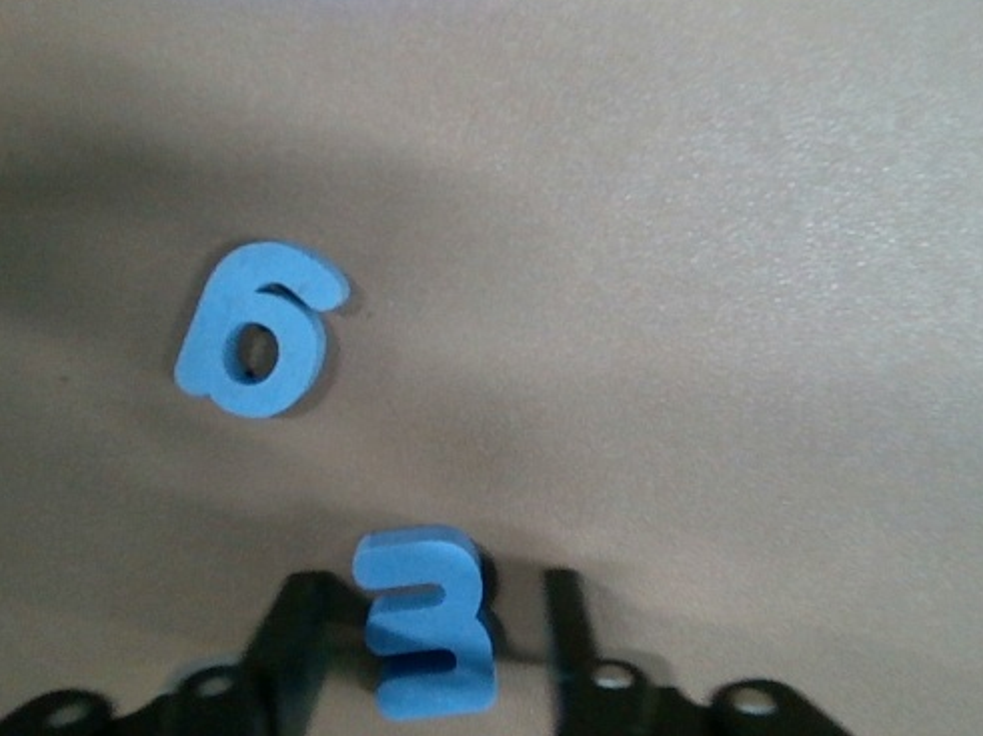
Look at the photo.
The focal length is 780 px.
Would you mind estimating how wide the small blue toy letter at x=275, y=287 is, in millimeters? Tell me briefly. 24 millimetres or so.
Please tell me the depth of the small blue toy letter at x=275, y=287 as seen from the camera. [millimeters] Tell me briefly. Somewhere near 141 millimetres.
